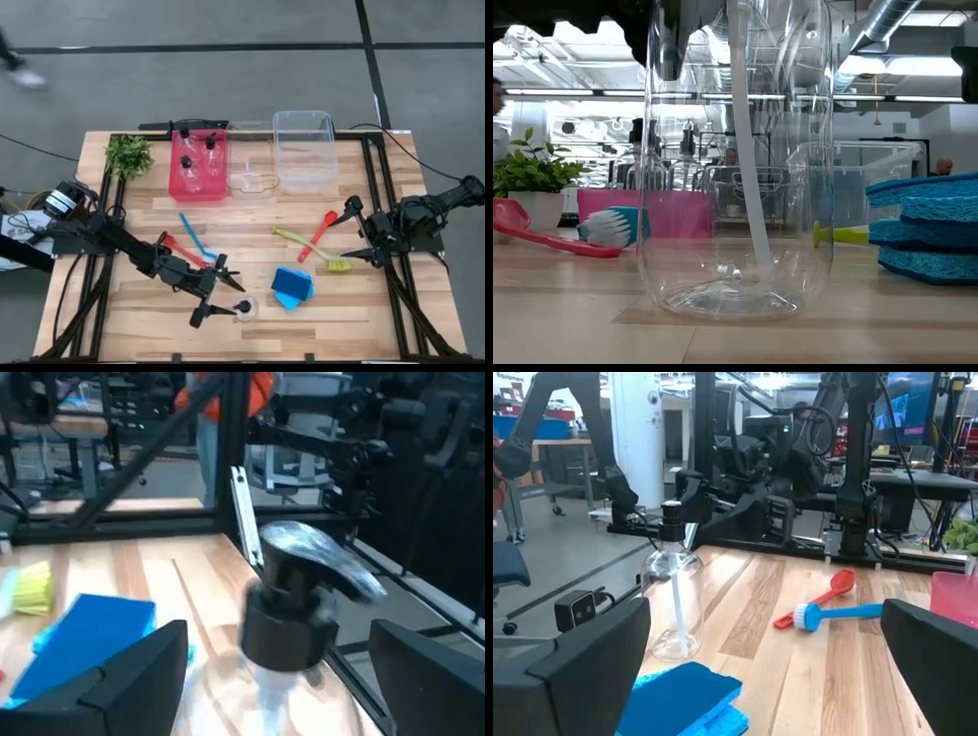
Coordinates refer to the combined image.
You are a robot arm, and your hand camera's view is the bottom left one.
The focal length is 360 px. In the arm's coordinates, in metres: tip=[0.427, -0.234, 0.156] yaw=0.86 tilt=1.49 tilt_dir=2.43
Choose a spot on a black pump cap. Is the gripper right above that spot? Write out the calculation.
Black pump cap: pixel (294, 608)
Going straight down, the gripper lands at: (281, 638)
Gap right in the picture ≈ 0.004 m
Gap up in the picture ≈ 0.000 m
Picture right, in the arm's axes = (cos(yaw), sin(yaw)) = (cos(0.86), sin(0.86)) = (0.652, 0.758)
Picture up, in the arm's axes = (-sin(yaw), cos(yaw)) = (-0.758, 0.652)
Move = gap right · picture right + gap up · picture up = 0.004 · (0.652, 0.758) + 0.000 · (-0.758, 0.652) = (0.003, 0.003) m
Goal = tip + move = (0.427, -0.234) + (0.003, 0.003) = (0.430, -0.231) m
Distance to move = √(0.003² + 0.003²) = 0.004 m
Lined up (within 0.02 m)? 0.004 < 0.02, so yes
